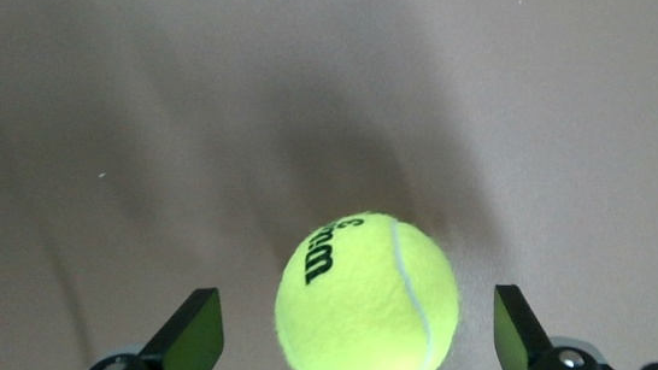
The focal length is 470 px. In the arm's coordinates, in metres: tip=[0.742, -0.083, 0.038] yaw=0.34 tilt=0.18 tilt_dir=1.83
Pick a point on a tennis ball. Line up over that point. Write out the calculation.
Tennis ball: at (368, 291)
Going straight down, the gripper lands at: (357, 321)
Error right in the picture ≈ 0.004 m
Error up in the picture ≈ 0.014 m
Picture right, in the arm's axes = (cos(yaw), sin(yaw)) = (cos(0.34), sin(0.34)) = (0.943, 0.333)
Picture up, in the arm's axes = (-sin(yaw), cos(yaw)) = (-0.333, 0.943)
Move = error right × picture right + error up × picture up = 0.004 × (0.943, 0.333) + 0.014 × (-0.333, 0.943) = (-0.001, 0.015) m
New position = tip + move = (0.742, -0.083) + (-0.001, 0.015) = (0.741, -0.068) m
Distance to move = √((-0.001)² + 0.015²) = 0.015 m
Already lined up (within 0.02 m)? 0.015 < 0.02, so yes
